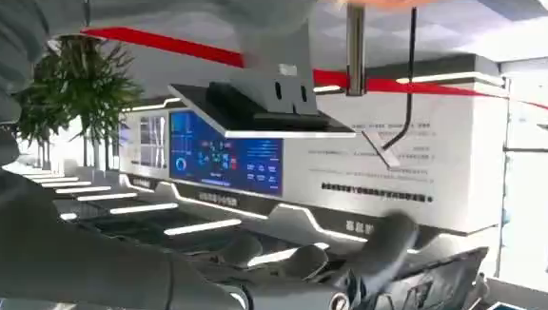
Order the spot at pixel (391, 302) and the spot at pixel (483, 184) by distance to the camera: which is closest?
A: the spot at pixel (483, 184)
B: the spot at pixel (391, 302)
B
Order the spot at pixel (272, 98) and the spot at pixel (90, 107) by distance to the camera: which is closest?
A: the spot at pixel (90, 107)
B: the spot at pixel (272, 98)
B
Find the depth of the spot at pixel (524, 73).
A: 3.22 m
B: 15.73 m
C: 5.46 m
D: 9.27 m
C
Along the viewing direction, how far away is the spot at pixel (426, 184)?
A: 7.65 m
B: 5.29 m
B
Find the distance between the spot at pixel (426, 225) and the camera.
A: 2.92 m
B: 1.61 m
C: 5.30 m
C
